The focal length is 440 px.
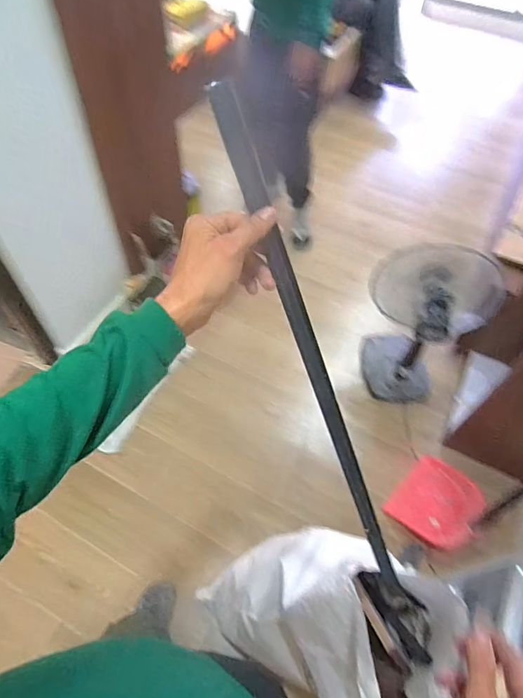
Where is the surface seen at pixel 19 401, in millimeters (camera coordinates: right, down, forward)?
(-190, 42, 340)

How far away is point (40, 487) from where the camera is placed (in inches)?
14.19

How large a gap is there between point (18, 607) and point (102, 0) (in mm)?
1776

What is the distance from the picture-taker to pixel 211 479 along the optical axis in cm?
153.3

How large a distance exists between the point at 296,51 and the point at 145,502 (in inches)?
70.53

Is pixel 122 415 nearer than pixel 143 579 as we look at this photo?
Yes

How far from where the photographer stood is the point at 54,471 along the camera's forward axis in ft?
1.19

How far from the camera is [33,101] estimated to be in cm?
119.9

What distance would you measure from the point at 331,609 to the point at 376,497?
0.97 meters

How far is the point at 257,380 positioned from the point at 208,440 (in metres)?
0.28

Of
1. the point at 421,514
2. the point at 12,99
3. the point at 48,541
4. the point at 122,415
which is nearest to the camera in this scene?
the point at 122,415

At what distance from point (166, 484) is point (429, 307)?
42.40 inches

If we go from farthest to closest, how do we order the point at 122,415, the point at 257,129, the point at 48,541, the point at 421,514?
the point at 257,129
the point at 421,514
the point at 48,541
the point at 122,415

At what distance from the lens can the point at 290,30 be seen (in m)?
1.69

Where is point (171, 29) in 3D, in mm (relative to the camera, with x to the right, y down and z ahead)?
(-316, -1121, 1545)

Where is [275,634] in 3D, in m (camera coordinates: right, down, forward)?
(0.032, 0.662, 1.008)

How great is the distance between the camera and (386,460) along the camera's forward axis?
170.0 cm

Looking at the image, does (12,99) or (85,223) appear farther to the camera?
(85,223)

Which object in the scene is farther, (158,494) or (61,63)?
(158,494)

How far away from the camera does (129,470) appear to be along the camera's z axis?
153.5 centimetres

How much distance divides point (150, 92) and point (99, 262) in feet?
2.02

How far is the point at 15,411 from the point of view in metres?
0.34

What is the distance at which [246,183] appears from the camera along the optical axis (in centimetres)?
224.1
